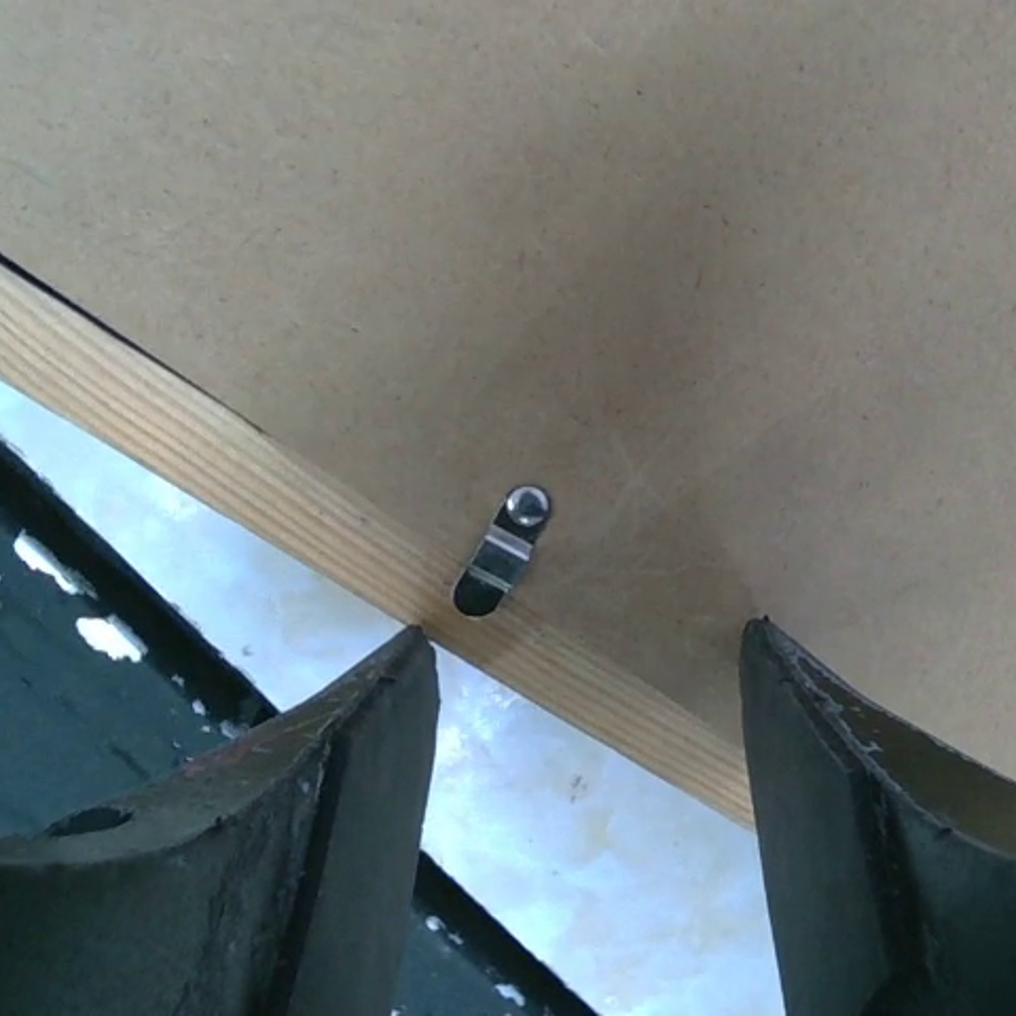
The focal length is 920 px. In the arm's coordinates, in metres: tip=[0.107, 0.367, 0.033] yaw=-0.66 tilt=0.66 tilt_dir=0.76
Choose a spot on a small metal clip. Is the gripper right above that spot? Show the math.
Small metal clip: at (502, 555)
Where the gripper would land: (584, 625)
Gap right in the image ≈ -0.014 m
Gap up in the image ≈ 0.015 m
Image right, in the arm's axes = (cos(yaw), sin(yaw)) = (cos(-0.66), sin(-0.66)) = (0.790, -0.613)
Image up, in the arm's axes = (-sin(yaw), cos(yaw)) = (0.613, 0.790)
Move = gap right × image right + gap up × image up = -0.014 × (0.790, -0.613) + 0.015 × (0.613, 0.790) = (-0.002, 0.020) m
Goal = tip + move = (0.107, 0.367) + (-0.002, 0.020) = (0.105, 0.387) m
Distance to move = √((-0.002)² + 0.020²) = 0.02010 m
Lined up (within 0.02 m)? 0.02010 ≥ 0.02, so no
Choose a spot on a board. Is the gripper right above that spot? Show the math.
Board: at (964, 312)
Where the gripper would land: (584, 625)
Gap right in the image ≈ 0.062 m
Gap up in the image ≈ 0.053 m
Image right, in the arm's axes = (cos(yaw), sin(yaw)) = (cos(-0.66), sin(-0.66)) = (0.790, -0.613)
Image up, in the arm's axes = (-sin(yaw), cos(yaw)) = (0.613, 0.790)
Move = gap right × image right + gap up × image up = 0.062 × (0.790, -0.613) + 0.053 × (0.613, 0.790) = (0.081, 0.004) m
Goal = tip + move = (0.107, 0.367) + (0.081, 0.004) = (0.188, 0.371) m
Distance to move = √(0.081² + 0.004²) = 0.081 m
Lined up (within 0.02 m)? 0.081 ≥ 0.02, so no
